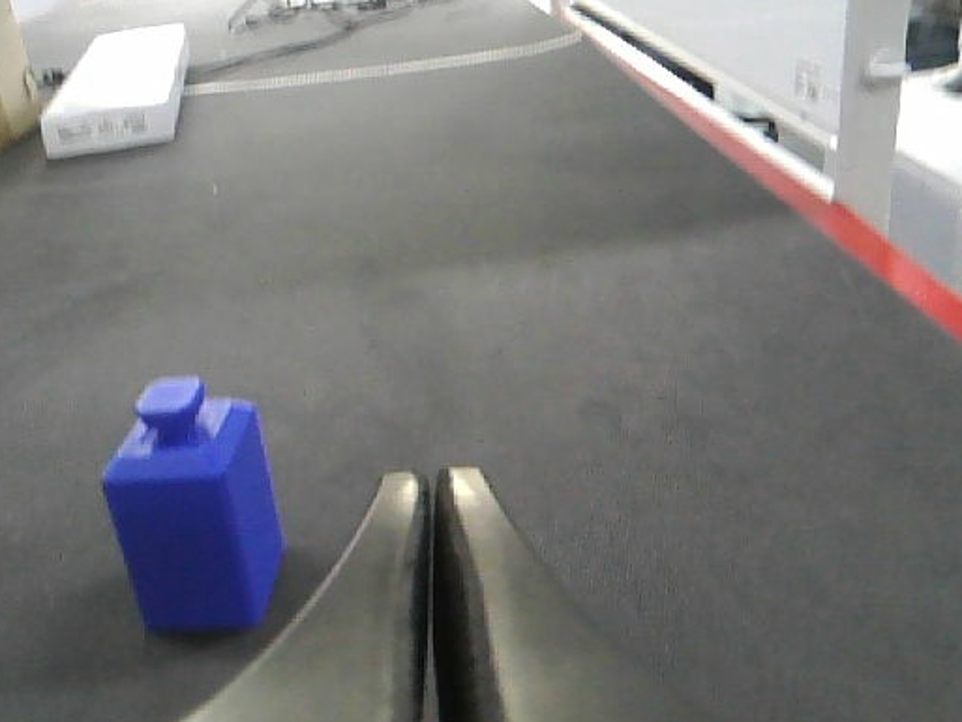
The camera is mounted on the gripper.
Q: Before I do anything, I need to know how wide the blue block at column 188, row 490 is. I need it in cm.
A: I'd estimate 5.7 centimetres.
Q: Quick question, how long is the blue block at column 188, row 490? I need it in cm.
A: My estimate is 9.4 centimetres.
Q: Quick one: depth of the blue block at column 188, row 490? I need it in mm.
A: Around 323 millimetres.
